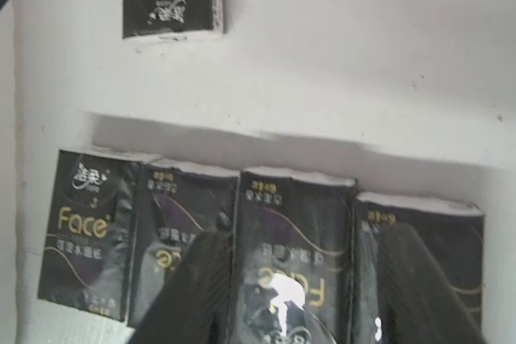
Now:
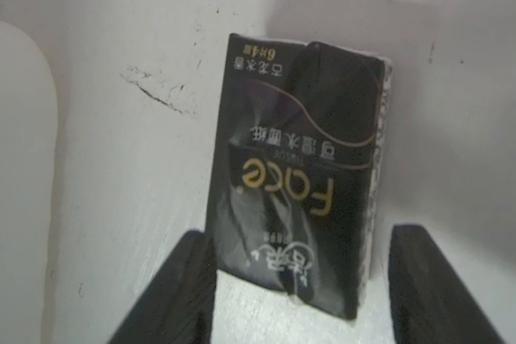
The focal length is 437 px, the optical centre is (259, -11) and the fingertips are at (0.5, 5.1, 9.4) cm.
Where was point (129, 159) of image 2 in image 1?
[70, 27]
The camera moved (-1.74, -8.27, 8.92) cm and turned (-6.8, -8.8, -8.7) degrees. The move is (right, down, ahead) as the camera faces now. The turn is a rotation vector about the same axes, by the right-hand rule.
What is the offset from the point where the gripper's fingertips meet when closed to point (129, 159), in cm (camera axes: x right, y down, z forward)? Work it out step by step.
In image 1: (70, 27)
Lens distortion: small
With the camera's turn undone = (70, 27) rotated by (6.8, 8.8, 8.7) degrees = (146, -48)
Shift in y = -48 − 159 = -207 px
Pixels from centre = -48 − (-11) = -37 px
Depth = (focal length × move down − pixels from centre × move ahead) ÷ shift = (437 × (-8.27) − (-37) × 8.92) ÷ (-207) = (-3613.99 − (-330.04)) ÷ (-207) = -3283.95 ÷ (-207) = 15.9 cm
Right of the camera ≈ -4.7 cm
Down from the camera ≈ 5.8 cm
From the fingertips = (right, down, depth) − fingertips = (-4.7, 5.8, 15.9) − (0.5, 5.1, 9.4) = (-5.2, 0.7, 6.5) cm
Would closing now pinch that exact spot? no
